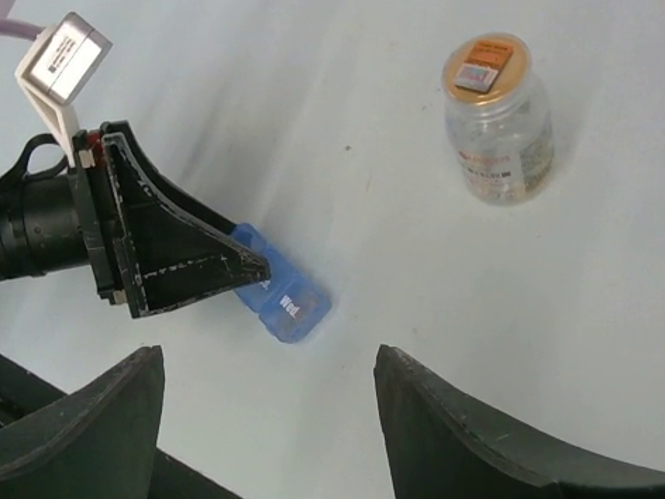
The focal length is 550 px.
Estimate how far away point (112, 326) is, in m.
0.447
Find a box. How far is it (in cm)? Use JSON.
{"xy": [288, 300], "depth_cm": 34.9}
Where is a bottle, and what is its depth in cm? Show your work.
Pixel: (499, 123)
Edge pixels: (445, 124), (550, 114)
Apparent size = √((550 - 445)² + (124 - 114)²) = 105 px
Physical size ≈ 5.0 cm
Distance = focal length × physical size / apparent size = 550 × 5.0 / 105 = 26.2 cm
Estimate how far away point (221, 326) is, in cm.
39.4
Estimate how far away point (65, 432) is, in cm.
8.7
